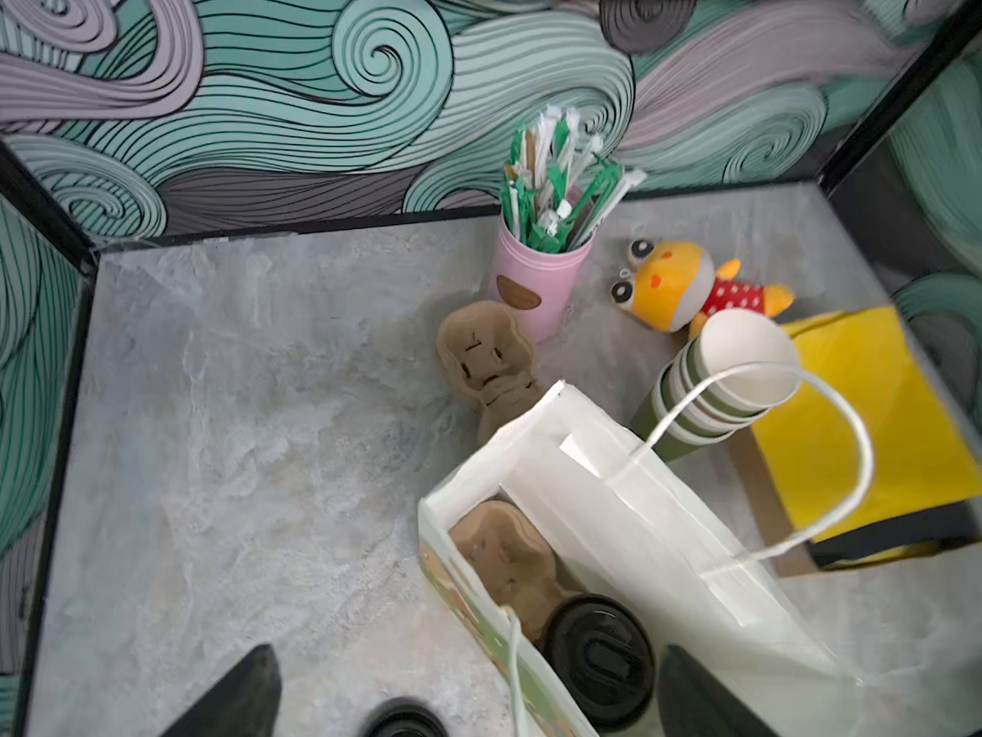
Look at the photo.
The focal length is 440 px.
moving the gripper right: does that increase its distance from the black-lidded cup seen at (598, 659)? no
For horizontal alignment with the stationary gripper, must the cardboard carrier seen at (503, 555) be moved to the left? yes
